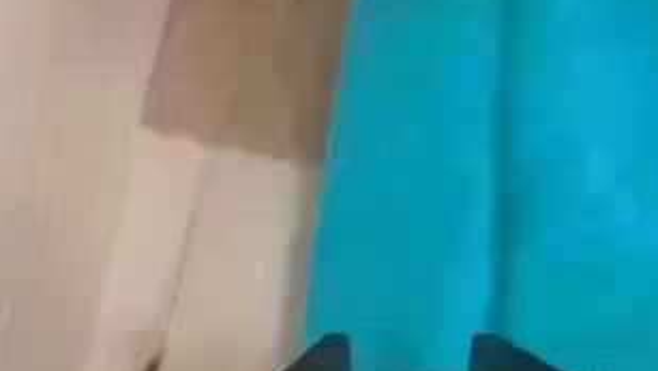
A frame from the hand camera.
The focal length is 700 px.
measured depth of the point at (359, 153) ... 15.0 centimetres
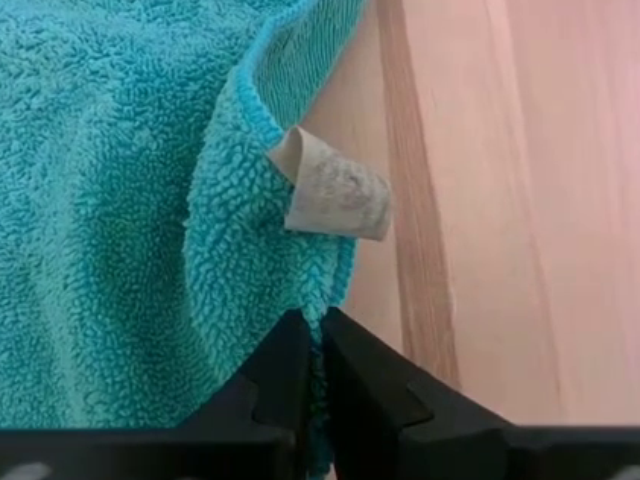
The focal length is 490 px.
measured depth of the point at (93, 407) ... 12.4 centimetres
